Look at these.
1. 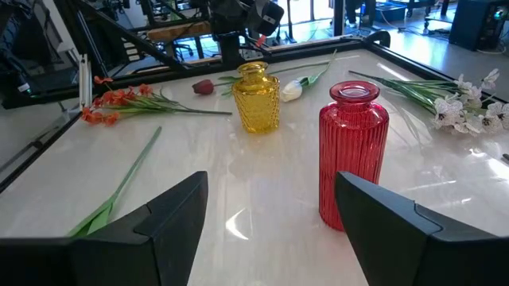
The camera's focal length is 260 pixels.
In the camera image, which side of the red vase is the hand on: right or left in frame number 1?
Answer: Left.
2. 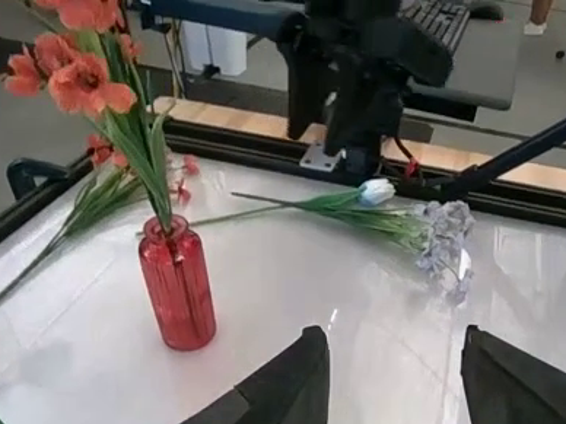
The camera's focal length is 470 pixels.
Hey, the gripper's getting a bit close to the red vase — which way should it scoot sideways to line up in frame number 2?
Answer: Left.
